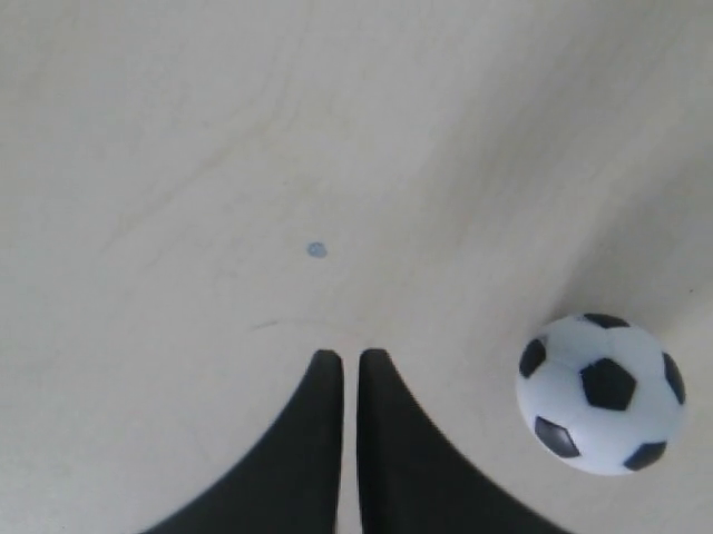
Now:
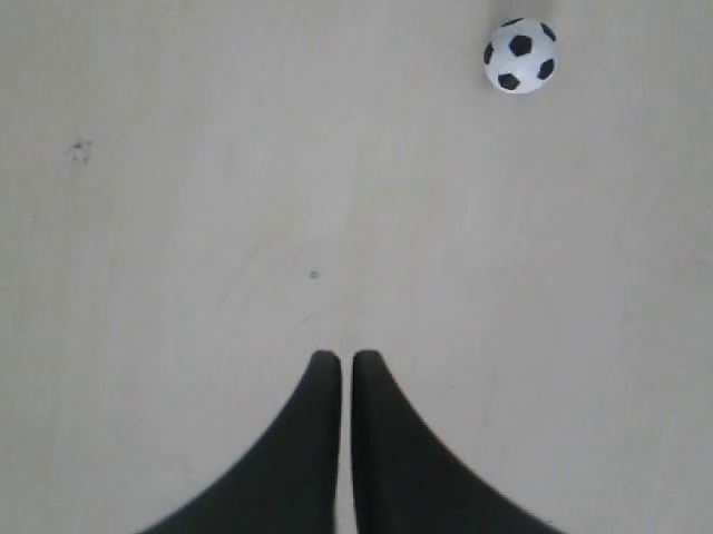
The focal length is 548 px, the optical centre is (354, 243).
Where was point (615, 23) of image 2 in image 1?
out of view
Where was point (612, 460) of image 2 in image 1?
out of view
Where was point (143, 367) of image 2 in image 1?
out of view
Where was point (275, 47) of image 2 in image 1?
out of view
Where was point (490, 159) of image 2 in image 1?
out of view
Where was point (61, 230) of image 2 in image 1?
out of view
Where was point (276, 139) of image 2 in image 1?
out of view
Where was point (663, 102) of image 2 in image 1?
out of view
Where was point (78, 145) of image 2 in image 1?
out of view
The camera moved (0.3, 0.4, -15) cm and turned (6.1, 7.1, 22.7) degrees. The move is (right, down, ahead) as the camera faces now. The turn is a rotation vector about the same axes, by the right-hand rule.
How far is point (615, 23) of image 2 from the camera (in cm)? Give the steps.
In image 1: out of view, so can't triangulate
Depth by eye ~ 30.3 cm
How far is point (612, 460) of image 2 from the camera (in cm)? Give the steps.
In image 1: out of view, so can't triangulate
Depth by eye ~ 33.1 cm
